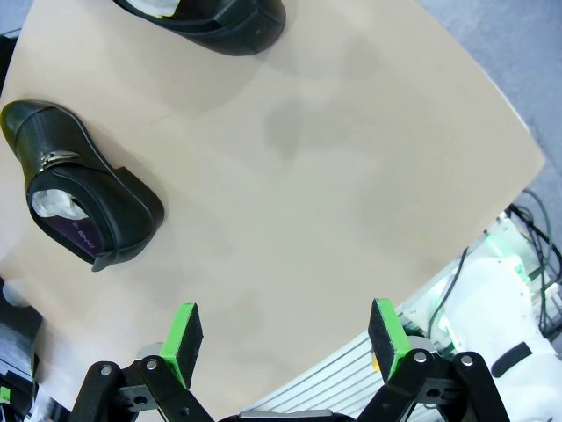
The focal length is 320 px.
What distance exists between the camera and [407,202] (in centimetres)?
29.7

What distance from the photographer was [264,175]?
1.005ft

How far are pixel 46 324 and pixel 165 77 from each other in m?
0.55

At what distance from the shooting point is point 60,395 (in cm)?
65.8

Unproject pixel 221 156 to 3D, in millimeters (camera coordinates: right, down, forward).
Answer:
(-58, -59, 303)

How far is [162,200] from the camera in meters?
0.33

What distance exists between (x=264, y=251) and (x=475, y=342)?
1.078 feet

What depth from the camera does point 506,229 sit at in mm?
415

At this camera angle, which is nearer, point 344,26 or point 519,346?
point 344,26

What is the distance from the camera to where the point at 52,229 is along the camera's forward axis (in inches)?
10.76

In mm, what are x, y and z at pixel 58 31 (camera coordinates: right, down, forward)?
(-259, -216, 258)

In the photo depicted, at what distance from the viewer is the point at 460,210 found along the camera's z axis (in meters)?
0.29

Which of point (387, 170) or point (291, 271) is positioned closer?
point (387, 170)

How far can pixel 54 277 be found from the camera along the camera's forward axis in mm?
424

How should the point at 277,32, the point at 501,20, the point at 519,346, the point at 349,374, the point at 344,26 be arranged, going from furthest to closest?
the point at 501,20 > the point at 349,374 > the point at 519,346 > the point at 344,26 > the point at 277,32

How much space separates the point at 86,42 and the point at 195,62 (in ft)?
0.46

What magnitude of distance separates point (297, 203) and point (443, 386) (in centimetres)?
24.5

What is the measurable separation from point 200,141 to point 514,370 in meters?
0.46

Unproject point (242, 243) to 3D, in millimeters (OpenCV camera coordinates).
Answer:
(-41, 29, 343)

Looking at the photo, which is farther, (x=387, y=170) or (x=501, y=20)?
(x=501, y=20)

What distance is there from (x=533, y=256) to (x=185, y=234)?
1.725 feet

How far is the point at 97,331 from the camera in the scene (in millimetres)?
462

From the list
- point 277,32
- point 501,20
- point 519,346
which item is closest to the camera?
point 277,32
